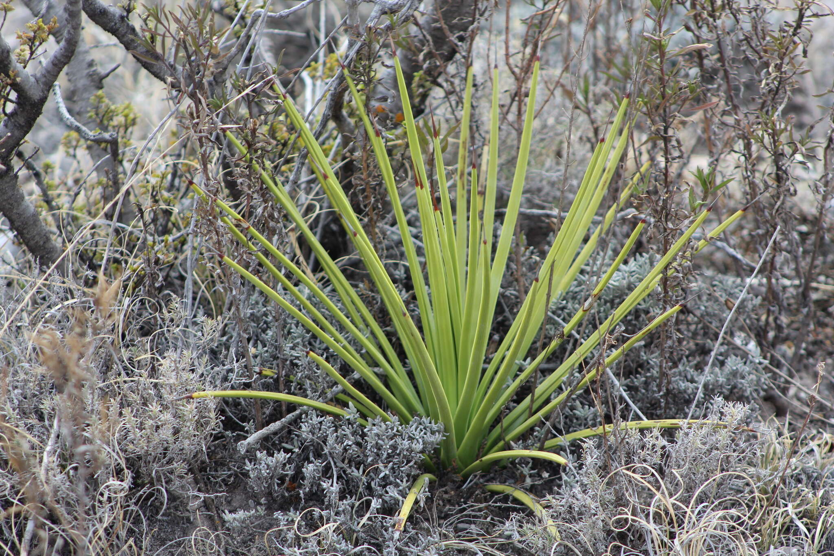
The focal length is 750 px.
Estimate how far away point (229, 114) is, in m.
0.744
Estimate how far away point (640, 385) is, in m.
0.899
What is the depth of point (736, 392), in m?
0.898
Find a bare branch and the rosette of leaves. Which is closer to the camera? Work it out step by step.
Bare branch: at (77, 123), depth ~ 89.1 cm
Rosette of leaves: at (454, 291), depth ~ 78.9 cm
Comparison: 78.9 < 89.1
Closer to the camera: rosette of leaves
